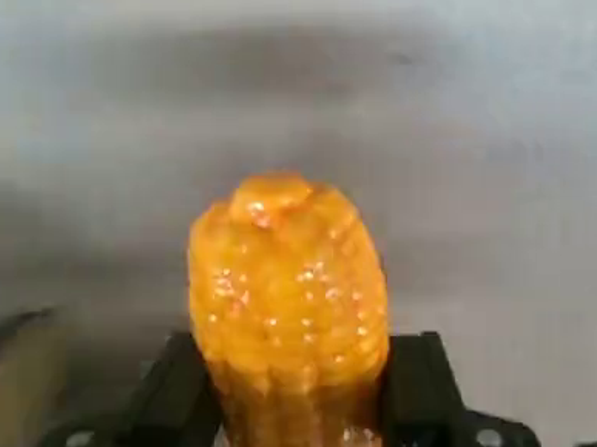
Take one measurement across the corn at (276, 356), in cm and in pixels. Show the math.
Physical span ≈ 3.8 cm
Endpoints: (204, 361), (388, 350)
Span in pixels = √((388 − 204)² + (361 − 350)²) = 184 px
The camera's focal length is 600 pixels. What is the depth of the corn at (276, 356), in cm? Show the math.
Depth = focal length × physical span ÷ span in pixels = 600 × 3.8 ÷ 184 = 12.4 cm
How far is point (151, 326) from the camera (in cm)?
27.0
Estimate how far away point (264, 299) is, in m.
0.113
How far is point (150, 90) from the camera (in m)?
0.245
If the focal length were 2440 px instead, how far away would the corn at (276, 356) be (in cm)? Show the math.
Depth = focal length × physical span ÷ span in pixels = 2440 × 3.8 ÷ 184 = 50.4 cm
